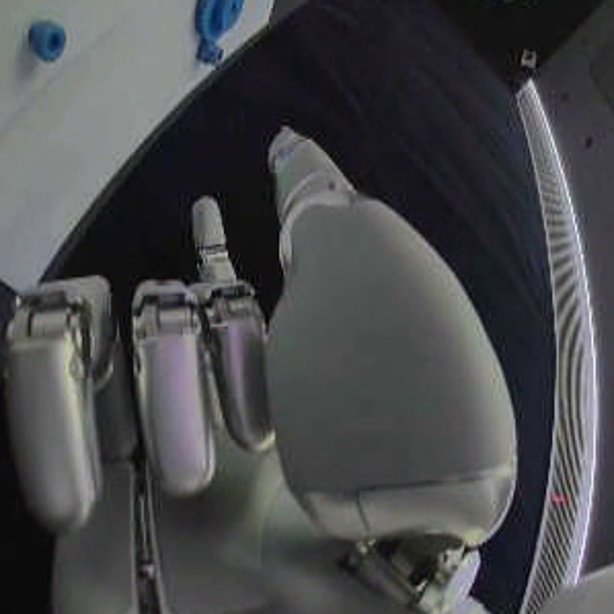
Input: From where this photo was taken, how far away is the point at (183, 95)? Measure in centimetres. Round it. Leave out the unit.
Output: 22
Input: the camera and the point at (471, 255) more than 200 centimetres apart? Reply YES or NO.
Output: NO
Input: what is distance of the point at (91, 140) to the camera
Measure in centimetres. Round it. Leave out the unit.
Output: 14
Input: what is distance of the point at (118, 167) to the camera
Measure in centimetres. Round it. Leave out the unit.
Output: 19
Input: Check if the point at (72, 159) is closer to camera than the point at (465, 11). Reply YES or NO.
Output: YES
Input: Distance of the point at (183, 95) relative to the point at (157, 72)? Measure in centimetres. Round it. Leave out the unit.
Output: 6
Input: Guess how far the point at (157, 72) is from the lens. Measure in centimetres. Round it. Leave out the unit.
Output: 16
